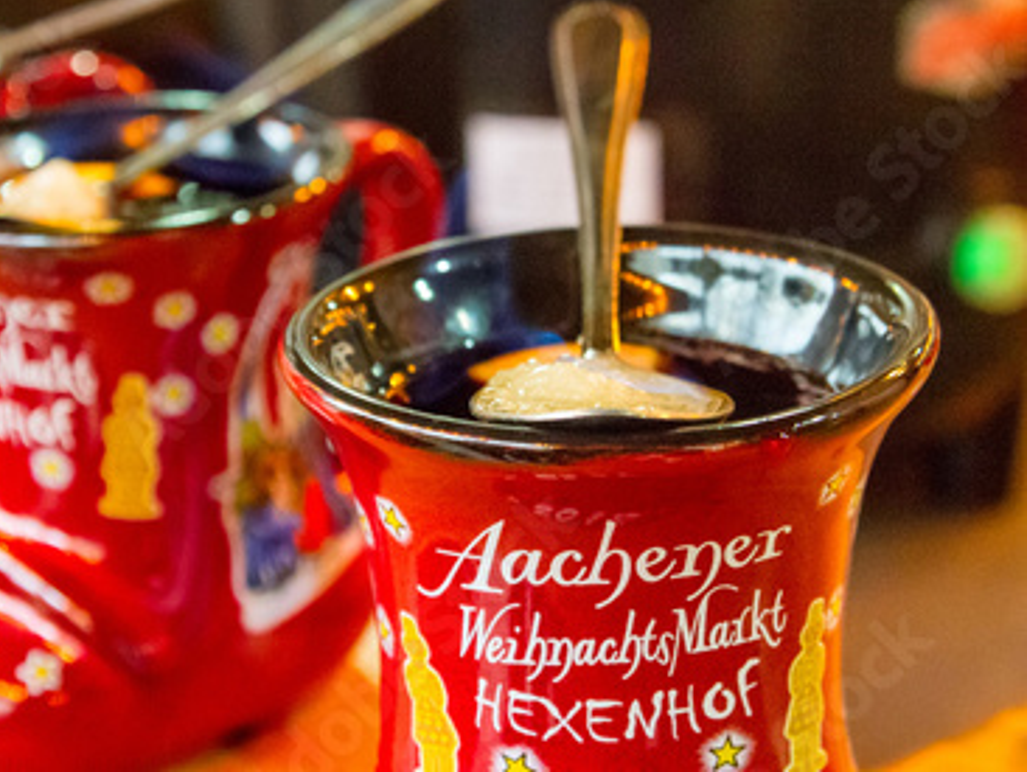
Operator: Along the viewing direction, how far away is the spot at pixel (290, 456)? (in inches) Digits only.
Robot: 17.3
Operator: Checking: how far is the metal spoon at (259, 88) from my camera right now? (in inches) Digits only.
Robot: 17.0
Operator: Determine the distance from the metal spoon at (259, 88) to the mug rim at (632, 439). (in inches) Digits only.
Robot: 6.1
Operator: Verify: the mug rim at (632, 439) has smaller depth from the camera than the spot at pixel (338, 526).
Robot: yes
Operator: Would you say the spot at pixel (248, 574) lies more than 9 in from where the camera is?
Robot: yes
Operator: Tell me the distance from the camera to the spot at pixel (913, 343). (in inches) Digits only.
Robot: 12.6
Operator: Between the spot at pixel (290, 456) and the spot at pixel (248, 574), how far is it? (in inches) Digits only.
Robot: 1.0
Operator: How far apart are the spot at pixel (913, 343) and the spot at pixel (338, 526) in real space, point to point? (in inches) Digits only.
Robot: 6.1
